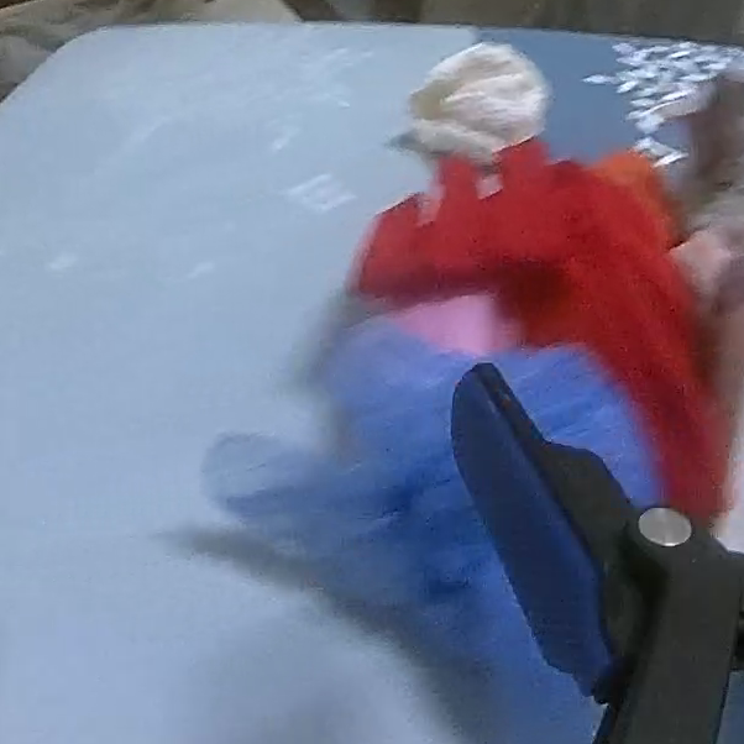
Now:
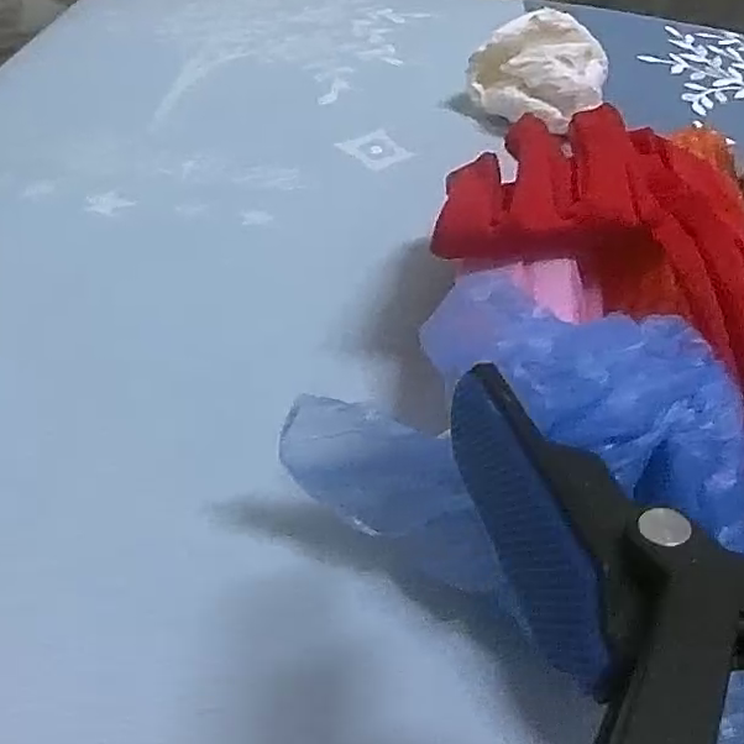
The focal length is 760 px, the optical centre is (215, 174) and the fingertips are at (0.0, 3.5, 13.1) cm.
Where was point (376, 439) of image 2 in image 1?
[304, 470]
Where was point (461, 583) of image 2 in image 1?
[385, 598]
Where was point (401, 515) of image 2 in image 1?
[322, 539]
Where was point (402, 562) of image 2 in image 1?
[329, 582]
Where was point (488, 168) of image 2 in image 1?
[411, 210]
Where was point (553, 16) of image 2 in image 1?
[487, 51]
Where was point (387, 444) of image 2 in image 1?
[312, 474]
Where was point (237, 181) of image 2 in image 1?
[193, 229]
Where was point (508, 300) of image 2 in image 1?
[415, 341]
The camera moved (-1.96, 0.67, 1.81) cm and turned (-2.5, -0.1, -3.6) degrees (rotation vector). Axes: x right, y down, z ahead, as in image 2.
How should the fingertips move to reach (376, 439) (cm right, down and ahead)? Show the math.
Same point in image 1: (304, 470)
Lens distortion: too large to triangulate
Estimated depth ≈ 15.0 cm
Right of the camera ≈ 3.4 cm
Down from the camera ≈ 5.6 cm
From the fingertips = (right, down, depth) - fingertips = (3.4, 5.6, 15.0) - (0.0, 3.5, 13.1) = (3.4, 2.1, 1.9) cm
Is that point where the fingertips would close? no
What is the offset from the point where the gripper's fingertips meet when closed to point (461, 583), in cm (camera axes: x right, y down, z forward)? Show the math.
Same point in image 1: (385, 598)
Lens distortion: too large to triangulate
Estimated depth ≈ 14.3 cm
Right of the camera ≈ 5.4 cm
Down from the camera ≈ 9.0 cm
From the fingertips = (right, down, depth) - fingertips = (5.4, 9.0, 14.3) - (0.0, 3.5, 13.1) = (5.4, 5.5, 1.2) cm
Is that point where the fingertips would close? no
